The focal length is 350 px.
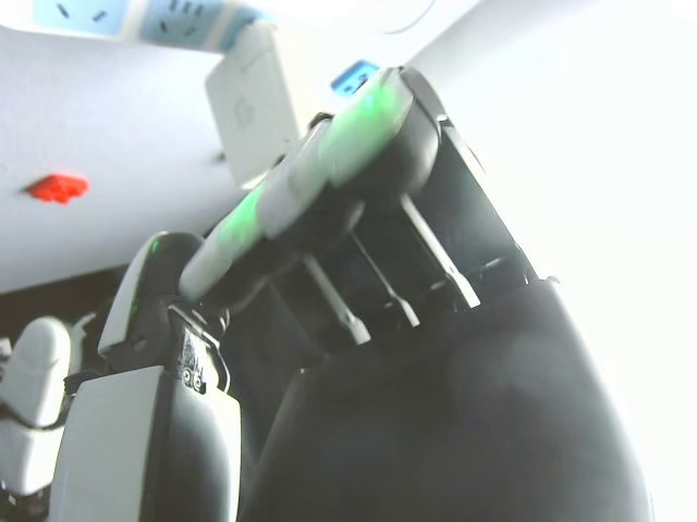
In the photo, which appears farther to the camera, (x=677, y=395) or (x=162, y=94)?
(x=677, y=395)

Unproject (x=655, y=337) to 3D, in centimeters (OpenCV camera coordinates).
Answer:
(44.2, 10.4, 54.0)

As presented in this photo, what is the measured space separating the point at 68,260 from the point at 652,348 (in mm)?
861

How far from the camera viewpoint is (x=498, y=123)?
543mm

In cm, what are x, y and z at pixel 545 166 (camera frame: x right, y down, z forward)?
(27.1, -16.0, 54.3)

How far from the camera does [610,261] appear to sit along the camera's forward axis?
545 millimetres

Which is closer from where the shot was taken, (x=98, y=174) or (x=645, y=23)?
(x=98, y=174)

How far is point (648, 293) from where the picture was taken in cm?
53.1

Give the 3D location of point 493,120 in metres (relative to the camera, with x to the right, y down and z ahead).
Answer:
(0.192, -0.232, 0.544)

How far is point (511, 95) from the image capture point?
0.521 meters

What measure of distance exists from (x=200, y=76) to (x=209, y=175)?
18.8 centimetres

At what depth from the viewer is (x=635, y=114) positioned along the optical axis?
0.482 metres

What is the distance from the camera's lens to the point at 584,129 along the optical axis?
1.671 feet

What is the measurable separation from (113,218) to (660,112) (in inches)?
28.33

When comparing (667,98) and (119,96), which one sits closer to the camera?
(119,96)

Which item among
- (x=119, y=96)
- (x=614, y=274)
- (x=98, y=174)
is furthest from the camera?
(x=614, y=274)

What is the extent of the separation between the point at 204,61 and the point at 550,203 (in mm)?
512

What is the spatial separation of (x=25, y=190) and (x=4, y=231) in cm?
8.1

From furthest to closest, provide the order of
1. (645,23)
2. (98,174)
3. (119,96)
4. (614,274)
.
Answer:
(614,274)
(645,23)
(98,174)
(119,96)

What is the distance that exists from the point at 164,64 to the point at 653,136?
0.588m

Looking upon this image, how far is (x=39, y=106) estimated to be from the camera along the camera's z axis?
0.212 meters

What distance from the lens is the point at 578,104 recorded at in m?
0.501

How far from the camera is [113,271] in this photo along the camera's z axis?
1.909 feet
